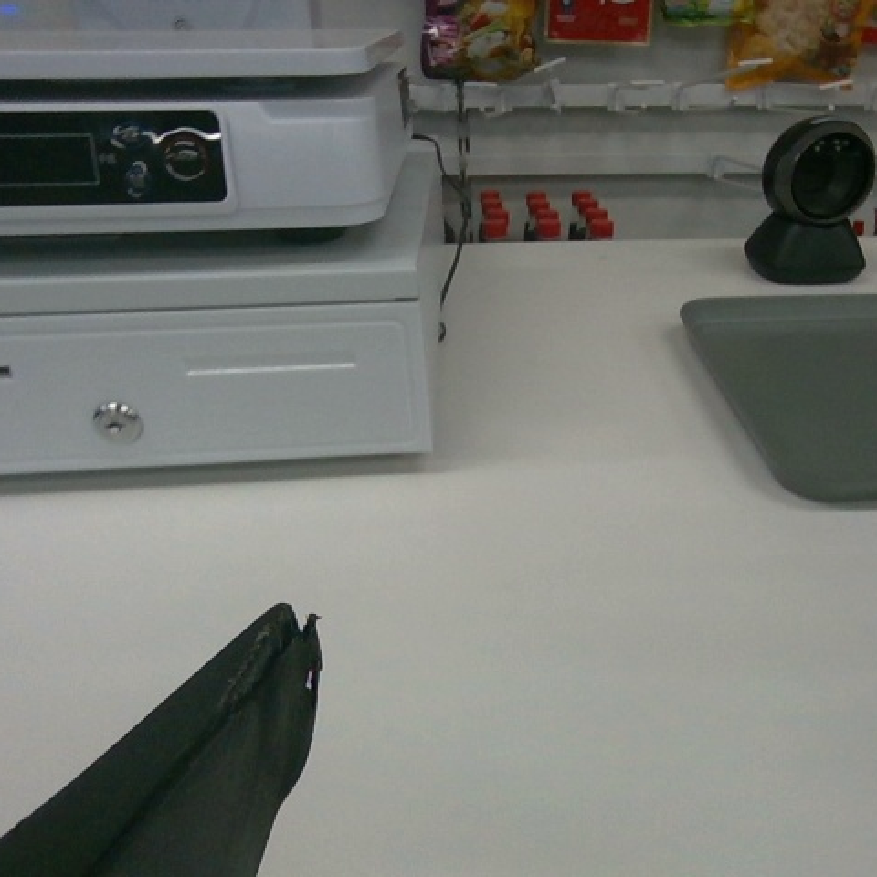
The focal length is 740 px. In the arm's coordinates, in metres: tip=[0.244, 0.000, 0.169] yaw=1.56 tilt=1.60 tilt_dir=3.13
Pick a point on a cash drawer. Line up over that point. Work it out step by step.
Cash drawer: pixel (183, 384)
Where the gripper would land: below the picture
Error right in the picture: about -0.172 m
Error up in the picture: about 0.244 m
Picture right, in the arm's axes = (cos(yaw), sin(yaw)) = (cos(1.56), sin(1.56)) = (0.011, 1.000)
Picture up, in the arm's axes = (-sin(yaw), cos(yaw)) = (-1.000, 0.011)
Move = error right * picture right + error up * picture up = -0.172 * (0.011, 1.000) + 0.244 * (-1.000, 0.011) = (-0.246, -0.169) m
New position = tip + move = (0.244, 0.000) + (-0.246, -0.169) = (-0.002, -0.169) m
Distance to move = sqrt((-0.246)^2 + (-0.169)^2) = 0.298 m
Lined up to begin with (within 0.02 m)? 0.298 >= 0.02, so no
